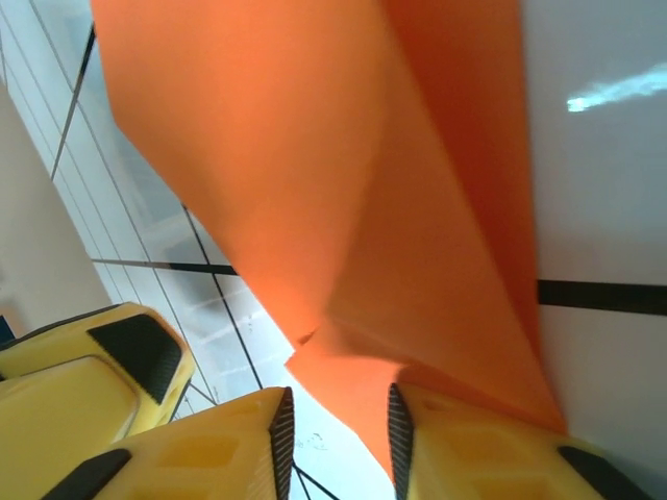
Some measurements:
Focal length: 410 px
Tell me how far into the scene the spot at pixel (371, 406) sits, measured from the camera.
10.5 cm
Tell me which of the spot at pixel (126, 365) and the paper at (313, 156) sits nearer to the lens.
The paper at (313, 156)
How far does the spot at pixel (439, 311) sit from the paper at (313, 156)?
3.8 cm
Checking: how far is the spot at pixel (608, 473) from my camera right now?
5.6 cm
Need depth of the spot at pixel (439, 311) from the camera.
7.4 cm
